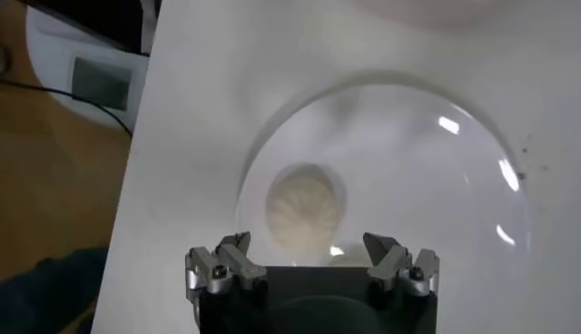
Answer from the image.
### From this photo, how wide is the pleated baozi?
8.2 cm

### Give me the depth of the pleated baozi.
33.6 cm

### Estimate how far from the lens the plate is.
33.6 cm

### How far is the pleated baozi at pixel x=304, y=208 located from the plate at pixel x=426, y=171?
14.2 cm

